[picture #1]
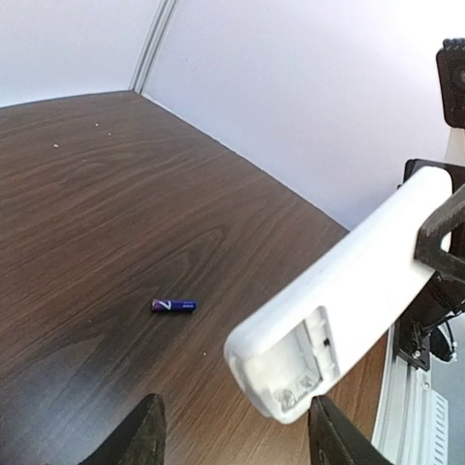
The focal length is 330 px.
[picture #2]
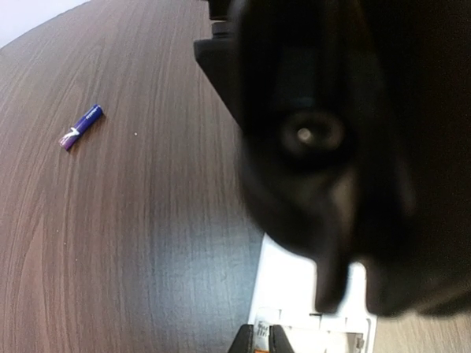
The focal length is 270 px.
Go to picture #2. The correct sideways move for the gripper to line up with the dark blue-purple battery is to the left.
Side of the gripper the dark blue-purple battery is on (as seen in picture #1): left
